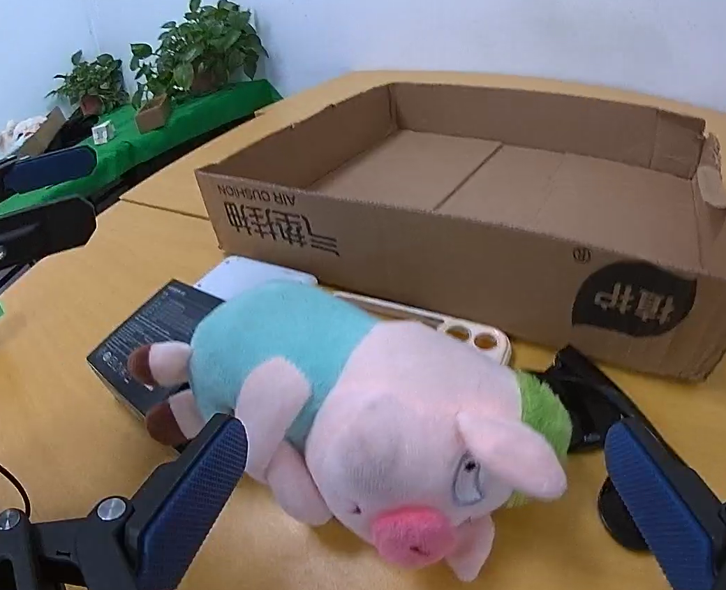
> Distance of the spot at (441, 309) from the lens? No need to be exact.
0.29 meters
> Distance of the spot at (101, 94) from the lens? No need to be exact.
1.69 meters
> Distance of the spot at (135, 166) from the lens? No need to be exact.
1.04 meters
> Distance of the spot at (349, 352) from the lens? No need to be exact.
0.17 meters
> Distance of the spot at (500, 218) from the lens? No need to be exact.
0.38 meters
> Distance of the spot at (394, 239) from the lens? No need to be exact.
0.28 meters
